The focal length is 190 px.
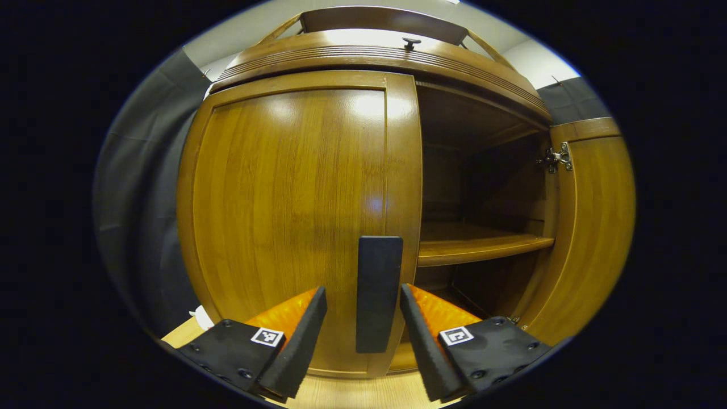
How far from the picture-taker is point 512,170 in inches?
11.08
